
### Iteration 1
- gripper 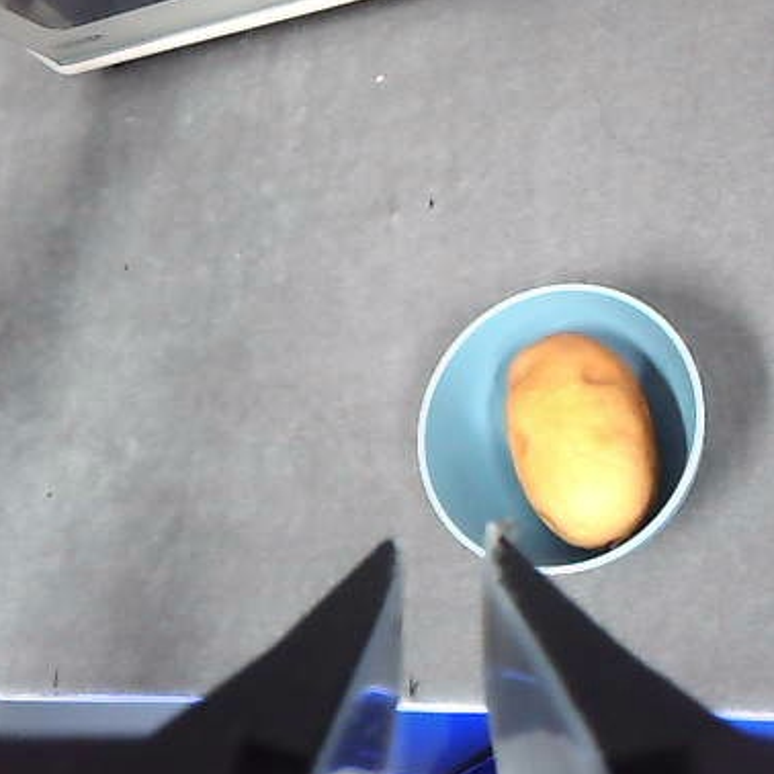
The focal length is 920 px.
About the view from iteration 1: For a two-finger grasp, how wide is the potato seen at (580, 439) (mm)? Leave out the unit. 57

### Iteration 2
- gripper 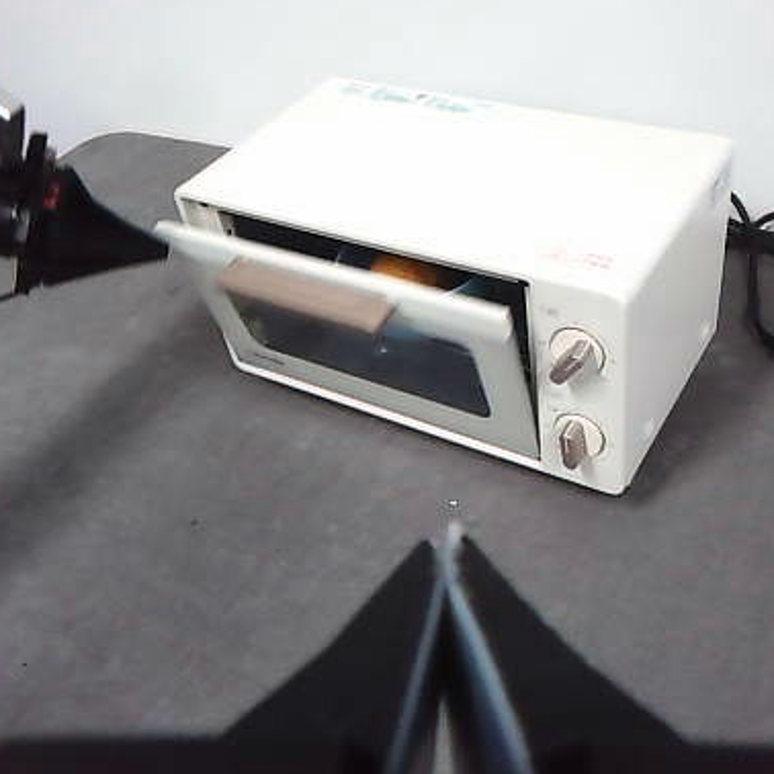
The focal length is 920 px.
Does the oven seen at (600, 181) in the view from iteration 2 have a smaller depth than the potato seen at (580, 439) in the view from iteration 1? No.
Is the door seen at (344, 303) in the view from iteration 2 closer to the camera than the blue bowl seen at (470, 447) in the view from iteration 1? No.
